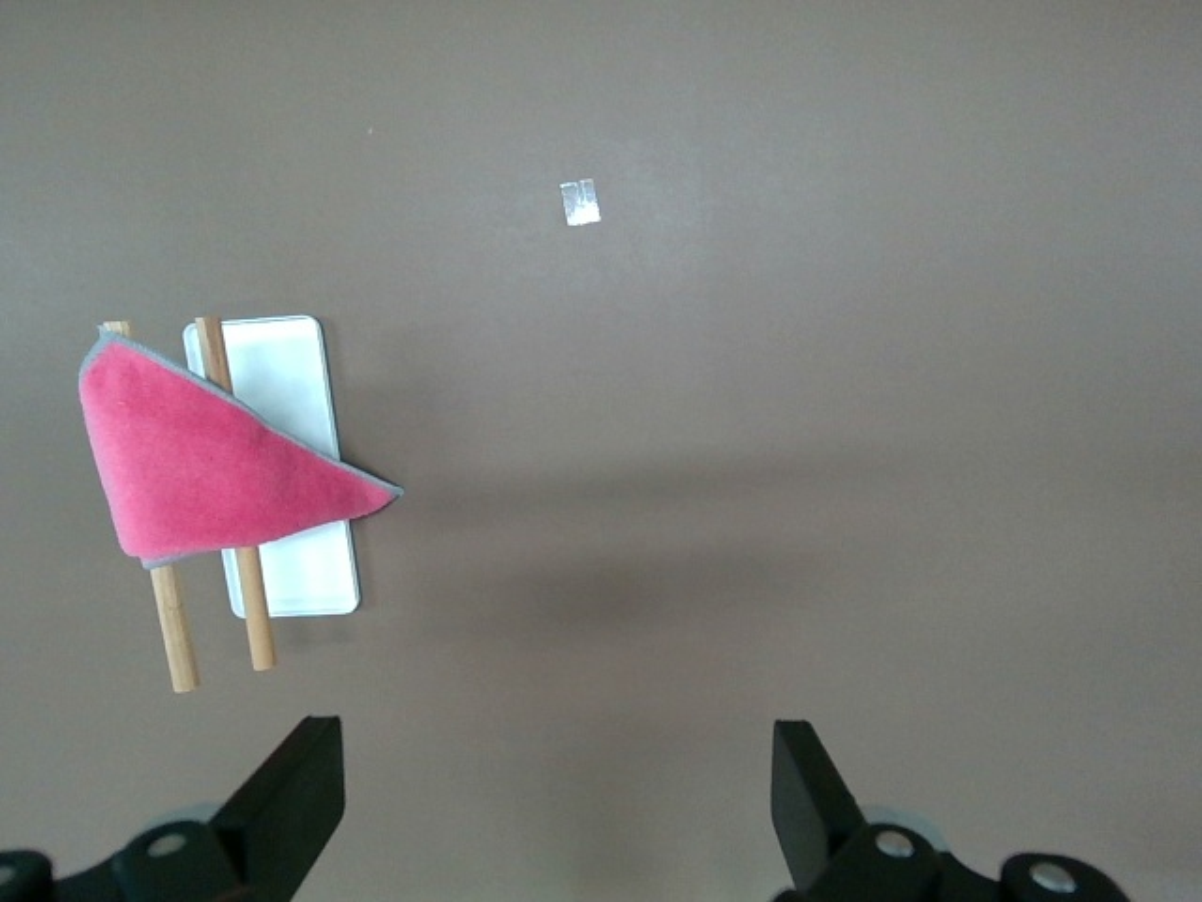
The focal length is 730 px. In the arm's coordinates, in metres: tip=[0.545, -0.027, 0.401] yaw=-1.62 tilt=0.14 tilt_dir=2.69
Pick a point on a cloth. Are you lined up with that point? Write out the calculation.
Cloth: pixel (198, 478)
Going straight down, the gripper lands at: (622, 425)
Offset right in the image ≈ -0.262 m
Offset up in the image ≈ -0.007 m
Image right, in the arm's axes = (cos(yaw), sin(yaw)) = (cos(-1.62), sin(-1.62)) = (-0.049, -0.999)
Image up, in the arm's axes = (-sin(yaw), cos(yaw)) = (0.999, -0.049)
Move = offset right × image right + offset up × image up = -0.262 × (-0.049, -0.999) + (-0.007) × (0.999, -0.049) = (0.006, 0.262) m
Target = tip + move = (0.545, -0.027) + (0.006, 0.262) = (0.551, 0.235) m
Length of the move = √(0.006² + 0.262²) = 0.262 m
Lined up (within 0.02 m)? 0.262 ≥ 0.02, so no
